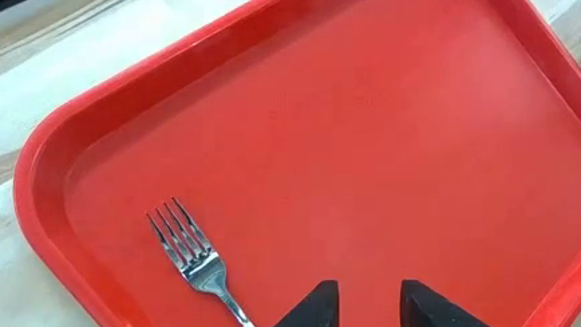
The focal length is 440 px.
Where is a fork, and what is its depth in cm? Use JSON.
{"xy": [188, 247], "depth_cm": 28.4}
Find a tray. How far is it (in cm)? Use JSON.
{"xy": [383, 140], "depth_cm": 35.2}
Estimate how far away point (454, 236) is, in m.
0.358
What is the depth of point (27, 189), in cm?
24.4
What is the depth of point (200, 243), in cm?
28.7
